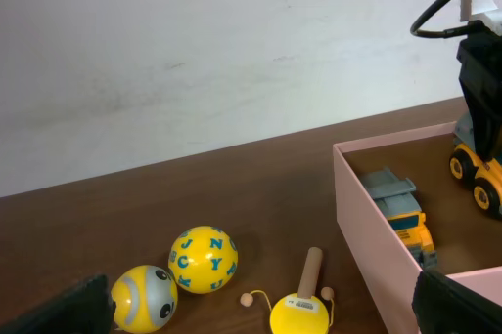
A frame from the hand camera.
1. For 'the gripper does not have the wooden handle seen at (314, 258) on its ___ side' to be accurate in the camera view, which word goes in the blank, left or right?
left
2. Suppose I flip the picture like a mirror. Where does the ball seen at (203, 254) land relative to the wooden handle seen at (314, 258): right or left?
right
